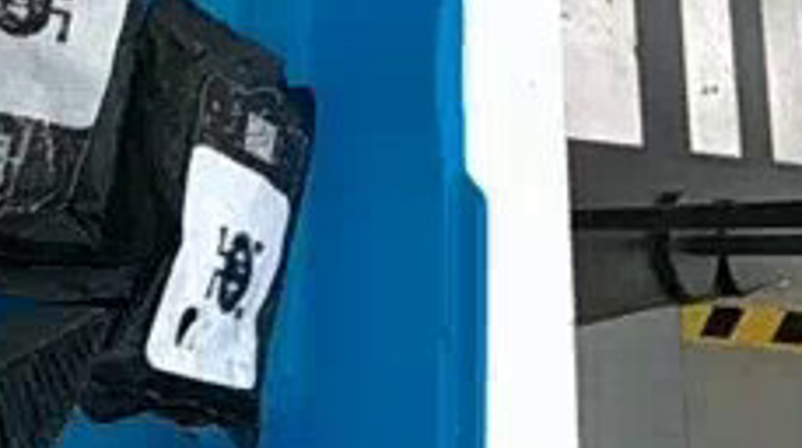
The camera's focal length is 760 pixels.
Q: is the white label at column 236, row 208 down or up from the dark package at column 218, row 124 in the frame
Return JSON.
A: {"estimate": "down"}
Q: left or right: which way must the white label shift to be centred horizontally in the frame? Return JSON.
A: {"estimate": "right"}
Q: which direction does the dark package have to move sideways to be centered in the pic? Return JSON.
A: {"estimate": "right"}
